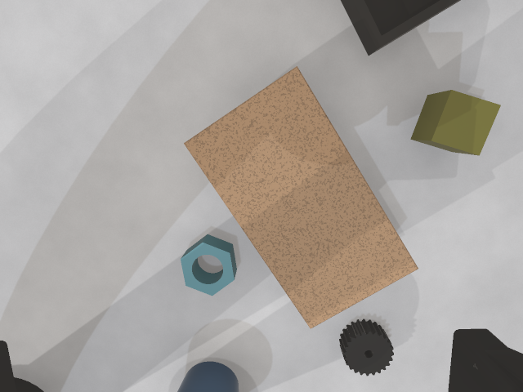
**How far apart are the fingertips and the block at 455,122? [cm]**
21.1 centimeters.

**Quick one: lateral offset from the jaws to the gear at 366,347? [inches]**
Right: 3.6 inches.

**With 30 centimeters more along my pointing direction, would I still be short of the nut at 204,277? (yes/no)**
No.

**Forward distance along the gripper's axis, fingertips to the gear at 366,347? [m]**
0.167 meters.

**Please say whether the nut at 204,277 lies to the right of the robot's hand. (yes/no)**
No.

